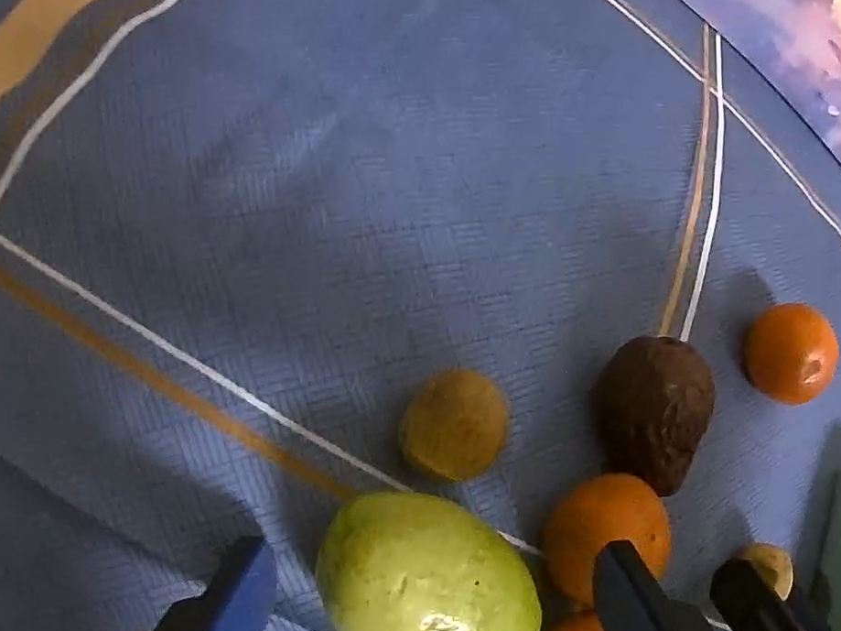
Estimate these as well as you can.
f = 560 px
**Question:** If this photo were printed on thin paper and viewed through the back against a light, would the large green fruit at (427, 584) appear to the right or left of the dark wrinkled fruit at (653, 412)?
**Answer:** right

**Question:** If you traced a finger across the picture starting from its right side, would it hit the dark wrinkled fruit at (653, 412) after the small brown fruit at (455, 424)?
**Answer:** no

